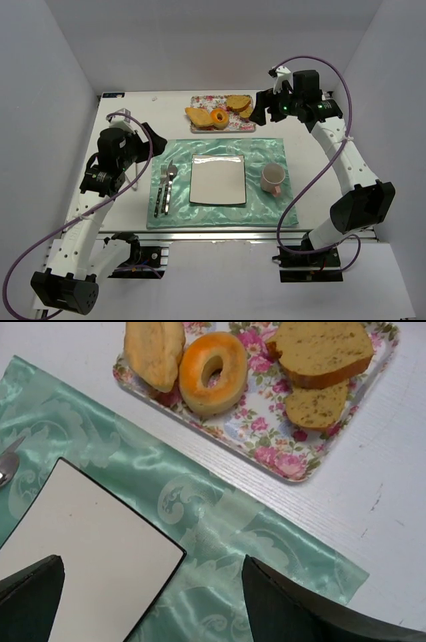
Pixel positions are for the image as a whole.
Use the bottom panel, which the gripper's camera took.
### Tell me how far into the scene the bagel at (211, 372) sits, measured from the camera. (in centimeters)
41.6 centimeters

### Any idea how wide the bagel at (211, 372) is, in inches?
3.1 inches

